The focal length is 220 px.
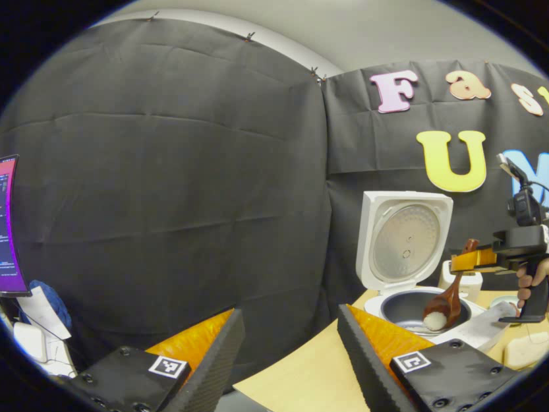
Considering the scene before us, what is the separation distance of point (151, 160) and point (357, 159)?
979 millimetres

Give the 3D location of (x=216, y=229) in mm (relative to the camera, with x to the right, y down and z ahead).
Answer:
(-208, 94, 727)

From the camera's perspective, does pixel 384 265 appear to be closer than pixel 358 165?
Yes

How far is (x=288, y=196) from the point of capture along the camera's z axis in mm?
979

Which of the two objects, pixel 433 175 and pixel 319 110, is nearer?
pixel 433 175

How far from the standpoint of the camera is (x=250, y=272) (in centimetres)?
81.3

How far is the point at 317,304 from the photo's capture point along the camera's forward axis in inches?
43.02

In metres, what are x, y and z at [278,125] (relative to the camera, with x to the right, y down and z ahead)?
(0.016, -0.442, 0.951)

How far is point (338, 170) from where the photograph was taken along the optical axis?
1143mm

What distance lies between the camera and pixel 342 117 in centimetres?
115.2

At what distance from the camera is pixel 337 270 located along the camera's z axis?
3.632 ft

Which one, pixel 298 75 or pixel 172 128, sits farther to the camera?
pixel 298 75

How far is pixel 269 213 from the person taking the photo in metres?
0.90

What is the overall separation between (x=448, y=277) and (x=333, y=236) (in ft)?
2.39

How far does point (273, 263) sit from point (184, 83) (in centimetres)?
93.0

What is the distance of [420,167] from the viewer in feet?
2.62

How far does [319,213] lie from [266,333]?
0.76 m
